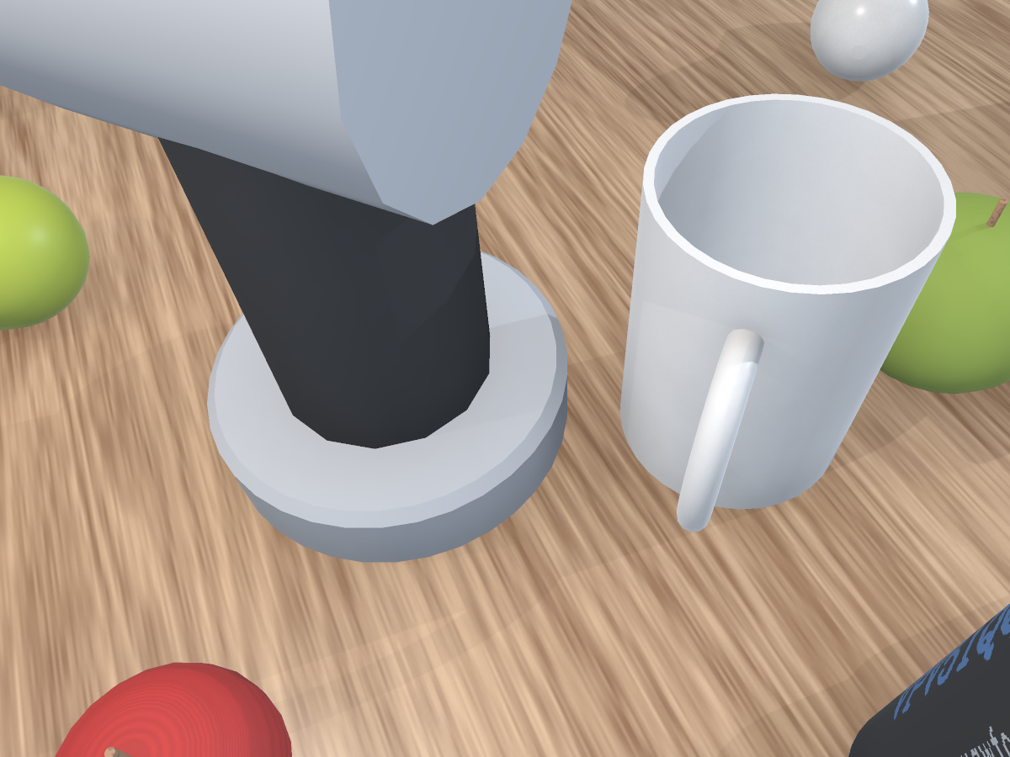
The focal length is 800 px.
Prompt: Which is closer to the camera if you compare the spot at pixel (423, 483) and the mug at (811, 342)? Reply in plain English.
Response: The mug at (811, 342).

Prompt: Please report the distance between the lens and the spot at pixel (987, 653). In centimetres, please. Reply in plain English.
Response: About 15.7 cm.

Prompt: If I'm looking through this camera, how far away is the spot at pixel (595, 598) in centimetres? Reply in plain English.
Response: Roughly 27.1 cm.

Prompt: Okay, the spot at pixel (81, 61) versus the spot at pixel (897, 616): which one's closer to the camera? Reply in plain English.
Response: The spot at pixel (81, 61) is nearer the lens.

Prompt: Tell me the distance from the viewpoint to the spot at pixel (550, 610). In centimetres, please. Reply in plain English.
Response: I'd estimate 27.0 cm.

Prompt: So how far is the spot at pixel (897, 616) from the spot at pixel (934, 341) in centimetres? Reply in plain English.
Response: That's roughly 9.3 cm.

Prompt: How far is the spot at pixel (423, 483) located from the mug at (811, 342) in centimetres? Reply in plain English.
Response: Estimated: 12.6 cm.

